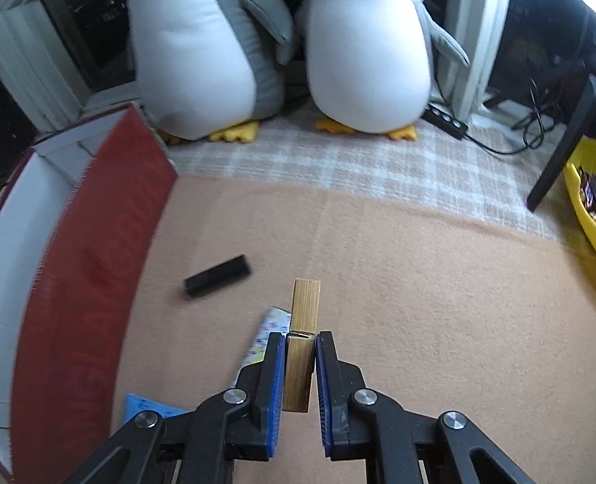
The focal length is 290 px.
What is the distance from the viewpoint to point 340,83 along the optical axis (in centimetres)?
23.2

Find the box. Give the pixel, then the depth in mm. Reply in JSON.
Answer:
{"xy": [87, 291], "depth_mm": 168}

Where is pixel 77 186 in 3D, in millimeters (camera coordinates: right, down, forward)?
(-152, -42, 156)

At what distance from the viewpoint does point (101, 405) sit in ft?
0.539

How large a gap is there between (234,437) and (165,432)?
0.020 m

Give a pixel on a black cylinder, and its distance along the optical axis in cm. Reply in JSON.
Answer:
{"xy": [217, 276], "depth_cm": 21.0}

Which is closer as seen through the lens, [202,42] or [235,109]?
[202,42]

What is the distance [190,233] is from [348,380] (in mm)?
205

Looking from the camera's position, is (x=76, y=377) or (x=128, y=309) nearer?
(x=76, y=377)

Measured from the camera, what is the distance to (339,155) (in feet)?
0.899

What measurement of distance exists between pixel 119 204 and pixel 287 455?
0.738 feet

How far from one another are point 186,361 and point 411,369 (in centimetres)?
16.3

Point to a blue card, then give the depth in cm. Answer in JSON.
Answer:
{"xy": [136, 404], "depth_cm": 17.1}

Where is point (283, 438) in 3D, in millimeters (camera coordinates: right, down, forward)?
(-10, 129, 160)

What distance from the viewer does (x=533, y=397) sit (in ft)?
0.468

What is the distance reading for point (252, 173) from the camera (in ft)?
0.907

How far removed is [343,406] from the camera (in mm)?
72

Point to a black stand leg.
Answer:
(565, 146)

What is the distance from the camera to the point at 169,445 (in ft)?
0.187

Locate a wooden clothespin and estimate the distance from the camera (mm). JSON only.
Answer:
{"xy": [305, 311], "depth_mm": 118}

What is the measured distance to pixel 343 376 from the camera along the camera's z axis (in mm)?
87

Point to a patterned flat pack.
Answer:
(263,332)
